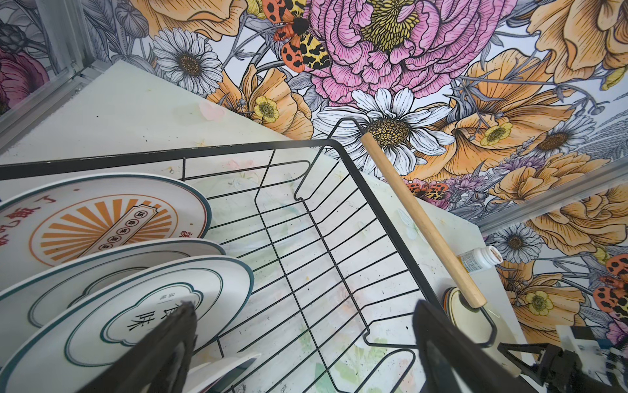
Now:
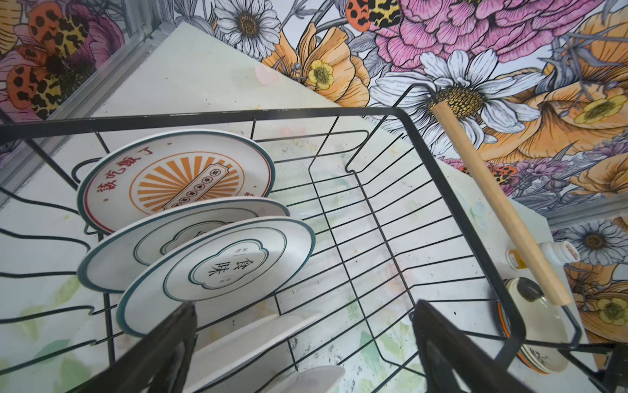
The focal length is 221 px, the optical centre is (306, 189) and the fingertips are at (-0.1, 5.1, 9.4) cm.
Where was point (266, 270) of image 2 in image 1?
[203, 314]
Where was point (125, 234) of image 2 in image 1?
[15, 293]
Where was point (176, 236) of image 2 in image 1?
[87, 289]
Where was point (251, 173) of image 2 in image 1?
[184, 212]
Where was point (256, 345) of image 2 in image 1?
out of view
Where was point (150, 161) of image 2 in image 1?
[54, 210]
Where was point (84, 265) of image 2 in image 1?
out of view
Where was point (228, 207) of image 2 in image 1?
[152, 251]
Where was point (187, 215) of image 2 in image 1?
[100, 265]
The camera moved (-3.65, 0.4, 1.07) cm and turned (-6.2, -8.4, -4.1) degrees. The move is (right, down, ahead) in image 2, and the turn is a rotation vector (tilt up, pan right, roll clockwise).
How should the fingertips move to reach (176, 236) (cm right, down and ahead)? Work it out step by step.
Match in image 1: (87, 289)
Lens distortion: small
Corrected for the turn = (87, 289) rotated by (6.2, 8.4, 4.1) degrees = (145, 239)
Disparity in x = 145 - 176 = -31 px
Pixels from centre = 145 - 306 = -161 px
Depth = (focal length · move right - pixels from centre · move ahead) / disparity = (221 · (-3.65) - (-161) · 1.07) / (-31) = (-806.65 - (-172.27)) / (-31) = -634.38 / (-31) = 20.5 cm
Right of the camera ≈ -12.0 cm
Down from the camera ≈ 4.1 cm
Offset = (right, down, depth) - fingertips = (-12.0, 4.1, 20.5) - (-0.1, 5.1, 9.4) = (-11.9, -1.0, 11.1) cm
Between the fingers? no
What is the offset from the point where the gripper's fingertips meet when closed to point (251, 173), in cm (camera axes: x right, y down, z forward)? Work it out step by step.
Match in image 1: (184, 212)
Lens distortion: small
Corrected for the turn = (184, 212) rotated by (6.2, 8.4, 4.1) degrees = (223, 180)
Disparity in x = 223 - 251 = -28 px
Pixels from centre = 223 - 306 = -83 px
Depth = (focal length · move right - pixels from centre · move ahead) / disparity = (221 · (-3.65) - (-83) · 1.07) / (-28) = (-806.65 - (-88.81)) / (-28) = -717.84 / (-28) = 25.6 cm
Right of the camera ≈ -6.4 cm
Down from the camera ≈ -1.7 cm
Offset = (right, down, depth) - fingertips = (-6.4, -1.7, 25.6) - (-0.1, 5.1, 9.4) = (-6.3, -6.8, 16.2) cm
Between the fingers? no
